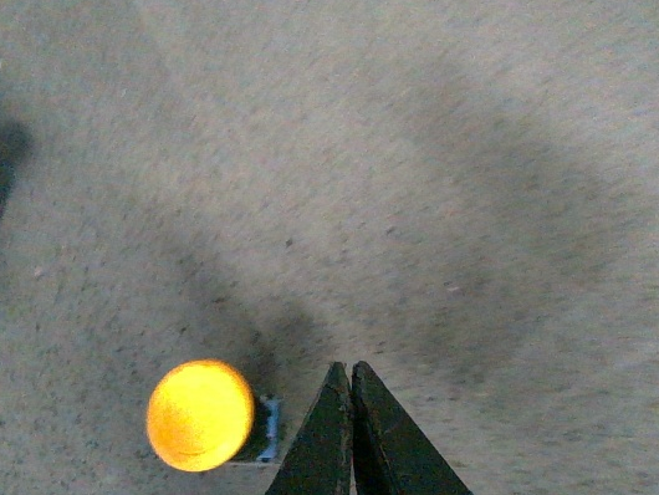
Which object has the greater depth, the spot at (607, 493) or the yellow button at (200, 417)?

the spot at (607, 493)

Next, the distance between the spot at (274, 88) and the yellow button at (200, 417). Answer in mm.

about 238 mm

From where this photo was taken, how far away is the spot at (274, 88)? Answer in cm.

about 33.6 cm

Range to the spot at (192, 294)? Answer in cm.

about 27.1 cm

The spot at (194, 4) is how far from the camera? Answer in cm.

about 38.5 cm

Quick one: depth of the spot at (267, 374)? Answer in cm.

about 24.6 cm

